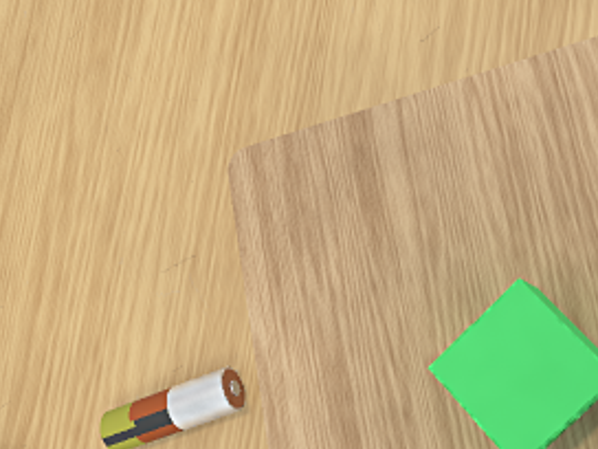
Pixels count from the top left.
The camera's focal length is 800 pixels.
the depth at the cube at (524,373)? 28.7 centimeters.
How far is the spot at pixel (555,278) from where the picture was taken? 33.4 centimeters.
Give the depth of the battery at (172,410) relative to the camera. 37.8 centimeters.
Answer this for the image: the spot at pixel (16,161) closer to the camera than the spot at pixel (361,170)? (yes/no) No.
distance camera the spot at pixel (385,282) 36.5 centimeters.
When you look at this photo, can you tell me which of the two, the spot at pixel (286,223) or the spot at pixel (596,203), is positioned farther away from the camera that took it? The spot at pixel (286,223).
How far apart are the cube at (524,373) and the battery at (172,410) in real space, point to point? 17.0 centimeters.
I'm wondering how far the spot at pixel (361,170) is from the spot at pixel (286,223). 4.5 centimeters.
